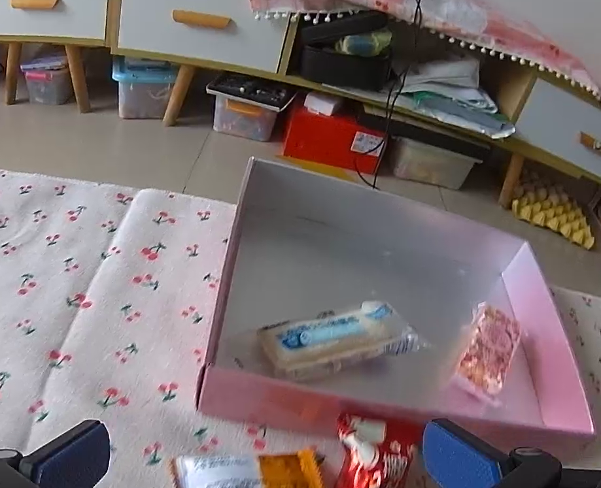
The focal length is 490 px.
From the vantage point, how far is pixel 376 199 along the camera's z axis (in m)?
0.387

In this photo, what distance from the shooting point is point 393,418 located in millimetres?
236

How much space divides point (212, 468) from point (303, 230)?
0.215 m

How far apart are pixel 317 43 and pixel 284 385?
901mm

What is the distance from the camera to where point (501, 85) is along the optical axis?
1100mm

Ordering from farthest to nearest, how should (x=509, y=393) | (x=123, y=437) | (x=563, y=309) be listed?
(x=563, y=309) → (x=509, y=393) → (x=123, y=437)

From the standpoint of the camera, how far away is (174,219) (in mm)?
365

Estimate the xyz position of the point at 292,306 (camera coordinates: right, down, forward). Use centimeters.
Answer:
(-0.5, 4.2, 32.8)

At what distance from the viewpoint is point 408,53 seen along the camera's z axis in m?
1.094

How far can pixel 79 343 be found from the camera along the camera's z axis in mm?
263

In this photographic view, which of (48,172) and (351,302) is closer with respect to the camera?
(351,302)

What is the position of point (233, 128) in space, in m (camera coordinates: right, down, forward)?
(-0.158, -0.281, 1.143)

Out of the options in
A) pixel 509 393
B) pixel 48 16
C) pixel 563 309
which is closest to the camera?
pixel 509 393

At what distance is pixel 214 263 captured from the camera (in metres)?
0.341

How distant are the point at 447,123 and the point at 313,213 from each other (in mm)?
782

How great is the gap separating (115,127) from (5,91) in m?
0.396

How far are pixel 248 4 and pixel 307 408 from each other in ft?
2.974

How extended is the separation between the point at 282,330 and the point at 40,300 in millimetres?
156

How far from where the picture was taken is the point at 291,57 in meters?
1.014

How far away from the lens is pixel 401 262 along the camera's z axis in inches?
15.65

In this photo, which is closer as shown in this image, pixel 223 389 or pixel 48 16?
pixel 223 389

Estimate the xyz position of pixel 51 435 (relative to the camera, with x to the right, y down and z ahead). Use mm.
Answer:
(-130, 97, 216)
